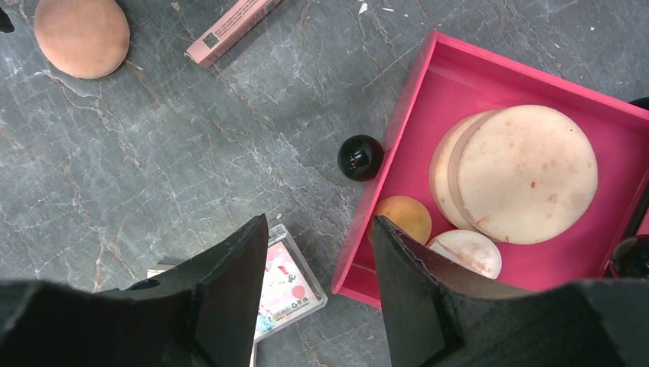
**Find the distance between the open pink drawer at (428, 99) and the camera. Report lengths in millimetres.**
Looks like 231 mm.

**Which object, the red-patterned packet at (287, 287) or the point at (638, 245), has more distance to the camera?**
The red-patterned packet at (287, 287).

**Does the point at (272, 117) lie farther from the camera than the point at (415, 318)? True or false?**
True

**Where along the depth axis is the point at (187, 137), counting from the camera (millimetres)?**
The depth is 235 mm.

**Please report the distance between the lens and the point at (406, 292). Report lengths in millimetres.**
Roughly 90 mm.

